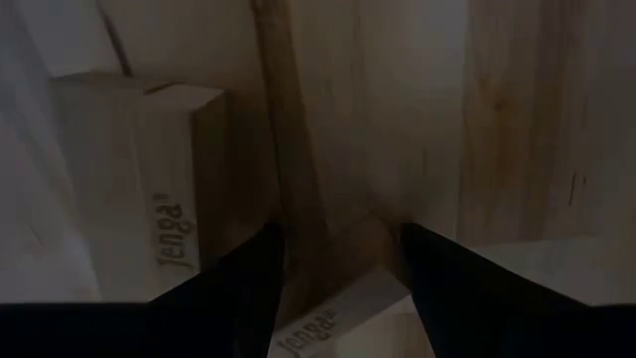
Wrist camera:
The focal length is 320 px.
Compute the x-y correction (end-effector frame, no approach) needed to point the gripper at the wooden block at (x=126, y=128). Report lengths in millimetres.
left 54 and up 42
